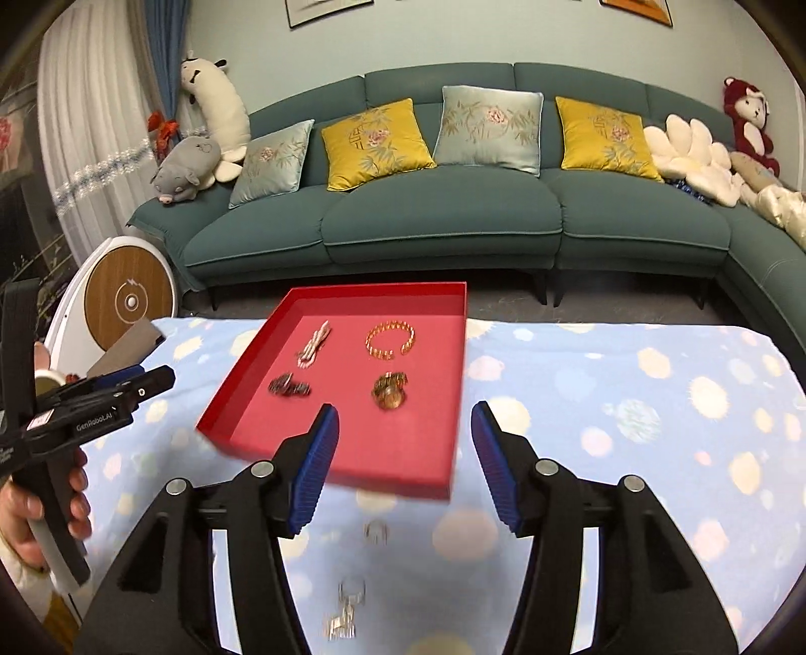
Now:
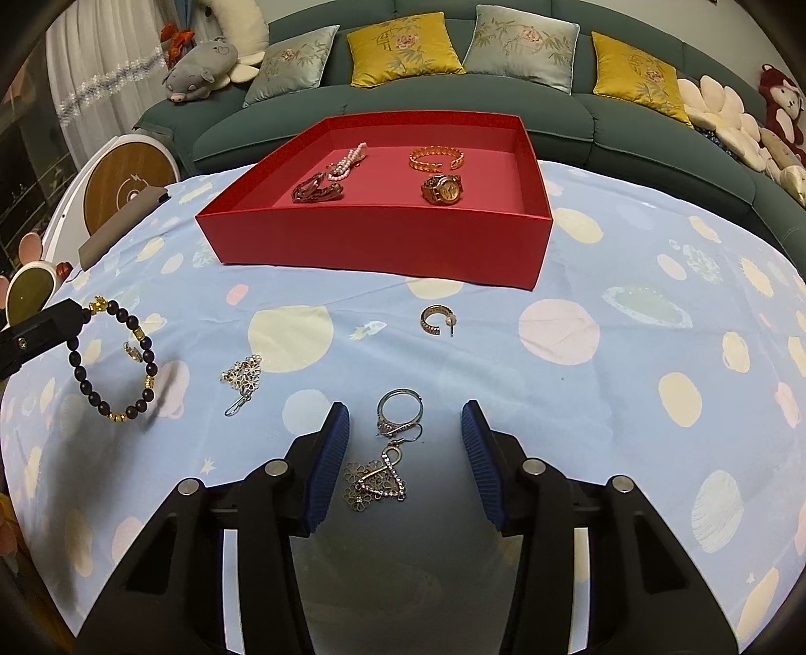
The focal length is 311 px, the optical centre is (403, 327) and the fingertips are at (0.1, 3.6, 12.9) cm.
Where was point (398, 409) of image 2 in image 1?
[351, 587]
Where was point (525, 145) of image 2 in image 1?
[464, 321]
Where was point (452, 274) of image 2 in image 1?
[389, 490]
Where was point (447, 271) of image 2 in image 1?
[385, 487]
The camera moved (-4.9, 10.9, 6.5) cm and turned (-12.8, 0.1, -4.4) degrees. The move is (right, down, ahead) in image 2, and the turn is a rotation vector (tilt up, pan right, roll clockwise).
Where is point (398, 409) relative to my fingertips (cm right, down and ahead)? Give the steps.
Match in image 1: (351, 587)
Lens distortion: too large to triangulate
Estimated depth ~ 13.4 cm
Right of the camera = (x - centre x) * depth / focal length = (398 - 403) * 13.4 / 311 = -0.2 cm
Down from the camera = (y - centre y) * depth / focal length = (409 - 327) * 13.4 / 311 = 3.5 cm
From the fingertips = (right, down, depth) - fingertips = (-0.2, 3.5, 13.4) - (0.1, 3.6, 12.9) = (-0.3, -0.1, 0.5) cm
Is that point where the fingertips would close? yes
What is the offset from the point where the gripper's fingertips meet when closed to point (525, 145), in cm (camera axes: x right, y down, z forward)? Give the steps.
Match in image 1: (464, 321)
Lens distortion: too large to triangulate
Estimated depth ~ 22.3 cm
Right of the camera ~ 10.7 cm
Down from the camera ~ -15.9 cm
From the fingertips = (right, down, depth) - fingertips = (10.7, -15.9, 22.3) - (0.1, 3.6, 12.9) = (10.6, -19.5, 9.4) cm
Is that point where the fingertips would close? no
